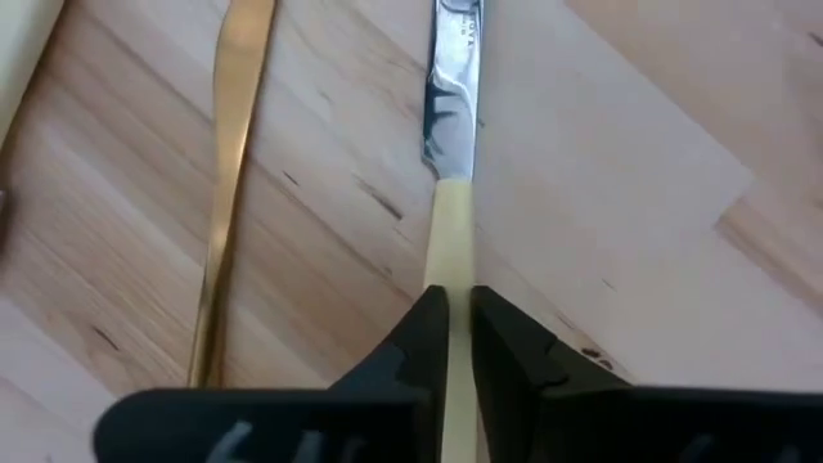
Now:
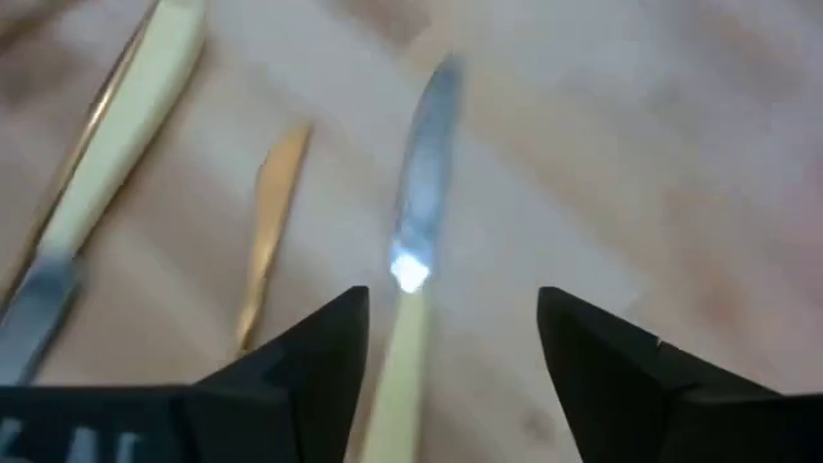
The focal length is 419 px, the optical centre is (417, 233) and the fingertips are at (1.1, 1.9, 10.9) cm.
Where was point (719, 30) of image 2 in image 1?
out of view
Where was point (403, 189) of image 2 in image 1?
[434, 50]
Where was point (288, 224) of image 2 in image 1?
[262, 105]
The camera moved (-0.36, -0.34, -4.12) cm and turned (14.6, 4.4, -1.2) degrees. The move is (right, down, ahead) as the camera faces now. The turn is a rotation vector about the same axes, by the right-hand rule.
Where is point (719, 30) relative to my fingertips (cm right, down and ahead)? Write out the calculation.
Same point in image 1: out of view, so can't triangulate
Estimated depth ≈ 21.3 cm
Right of the camera ≈ 15.6 cm
Down from the camera ≈ -10.5 cm
From the fingertips = (right, down, depth) - fingertips = (15.6, -10.5, 21.3) - (1.1, 1.9, 10.9) = (14.5, -12.4, 10.4) cm
Between the fingers? no
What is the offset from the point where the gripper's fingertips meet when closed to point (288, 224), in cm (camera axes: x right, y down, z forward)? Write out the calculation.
Same point in image 1: (262, 105)
Lens distortion: small
Without the rotation = (262, 105) rotated by (-14.6, -4.4, 1.2) degrees = (234, 210)
Shift in x = 234 - 288 = -54 px
Pixels from centre = 234 - 417 = -183 px
Depth = (focal length × move right - pixels from centre × move ahead) / shift = (419 × (-0.36) - (-183) × (-4.12)) / (-54) = (-150.84 - 753.96) / (-54) = -904.8 / (-54) = 16.8 cm
Right of the camera = (x - centre x) × depth / focal length = (288 - 417) × 16.8 / 419 = -5.2 cm
Down from the camera = (y - centre y) × depth / focal length = (224 - 233) × 16.8 / 419 = -0.4 cm
From the fingertips = (right, down, depth) - fingertips = (-5.2, -0.4, 16.8) - (1.1, 1.9, 10.9) = (-6.3, -2.3, 5.9) cm
Between the fingers? no
